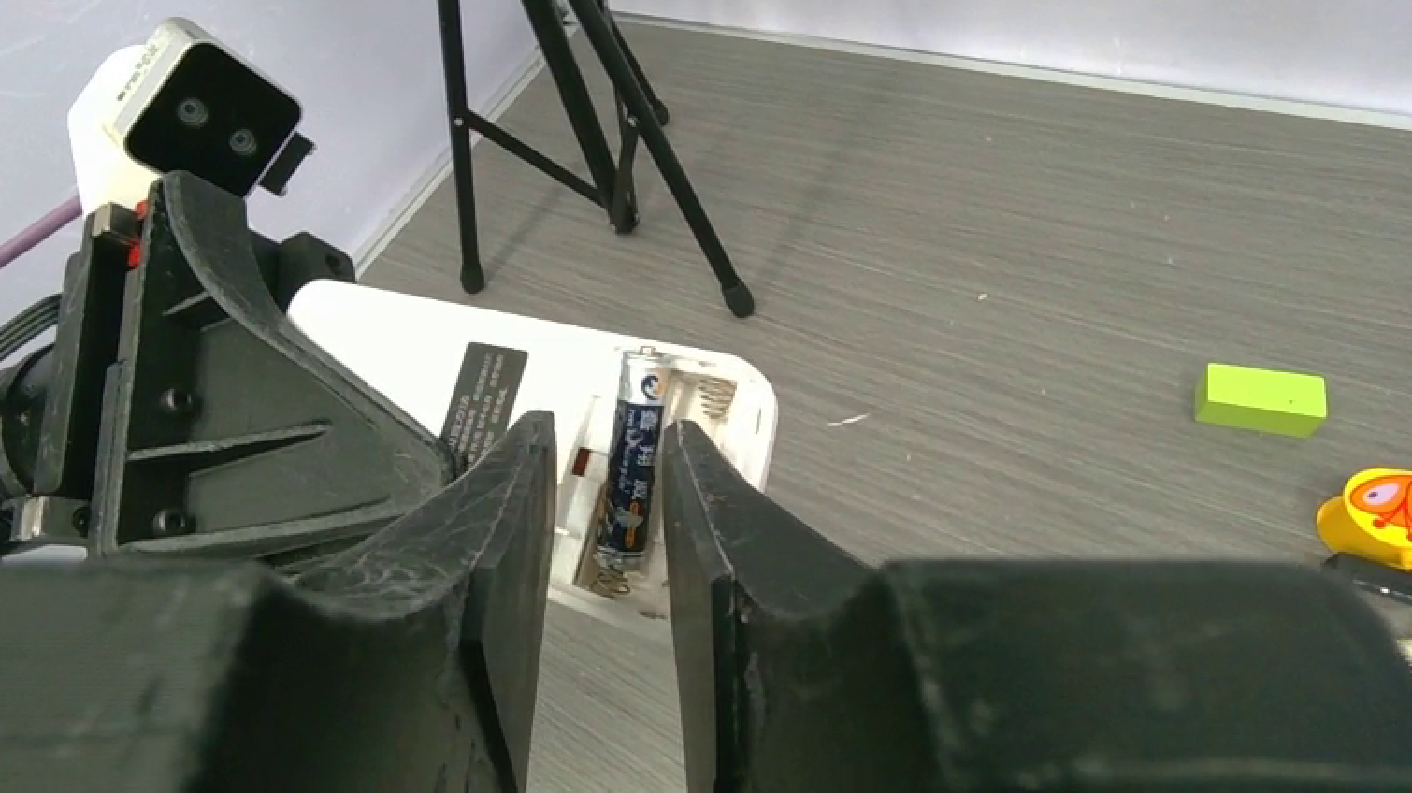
The distance from the camera to the black label @ <494, 363> is 173 mm.
In terms of distance to the camera, between the slim dark battery @ <644, 373> and the green block @ <1250, 399> the larger belongs to the green block.
In reality, the green block @ <1250, 399> is 32 mm wide.
The estimated distance from the green block @ <1250, 399> to the black label @ <494, 363> is 426 mm.
